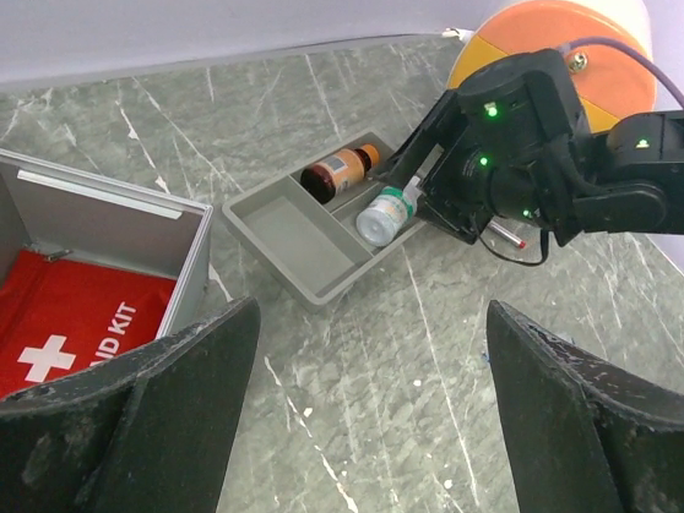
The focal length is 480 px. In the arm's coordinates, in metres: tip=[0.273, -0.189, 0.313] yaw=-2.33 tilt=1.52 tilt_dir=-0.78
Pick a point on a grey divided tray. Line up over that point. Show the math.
Grey divided tray: pixel (307, 241)
Going straight down, the gripper lands at: (271, 494)
Error right in the image ≈ -0.002 m
Error up in the image ≈ 0.249 m
Image right, in the arm's axes = (cos(yaw), sin(yaw)) = (cos(-2.33), sin(-2.33)) = (-0.688, -0.725)
Image up, in the arm's axes = (-sin(yaw), cos(yaw)) = (0.725, -0.688)
Move = error right · image right + error up · image up = -0.002 · (-0.688, -0.725) + 0.249 · (0.725, -0.688) = (0.182, -0.170) m
Target = tip + move = (0.273, -0.189) + (0.182, -0.170) = (0.455, -0.359) m
Distance to move = √(0.182² + (-0.170)²) = 0.249 m
Lined up already (within 0.02 m)? 0.249 ≥ 0.02, so no
